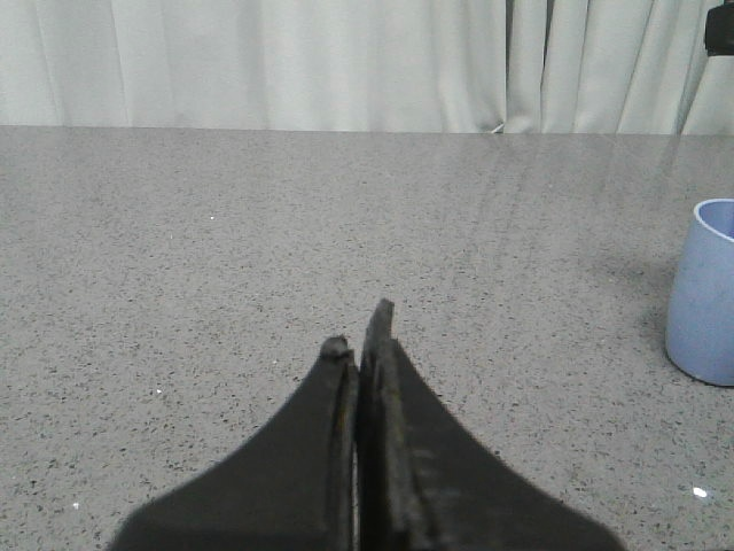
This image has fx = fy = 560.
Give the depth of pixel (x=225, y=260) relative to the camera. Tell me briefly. 18.9 in, roughly.
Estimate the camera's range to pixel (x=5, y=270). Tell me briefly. Somewhere near 17.8 in.
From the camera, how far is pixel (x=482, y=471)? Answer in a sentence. It's 2.7 in away.
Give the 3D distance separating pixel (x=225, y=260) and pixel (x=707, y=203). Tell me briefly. Approximately 14.2 in.
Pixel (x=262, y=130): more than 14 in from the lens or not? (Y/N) Y
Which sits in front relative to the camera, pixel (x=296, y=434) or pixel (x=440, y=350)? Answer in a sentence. Pixel (x=296, y=434) is closest.
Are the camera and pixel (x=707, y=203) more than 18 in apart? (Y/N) N
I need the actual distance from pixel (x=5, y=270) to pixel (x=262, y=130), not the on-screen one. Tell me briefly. Estimated: 16.0 in.
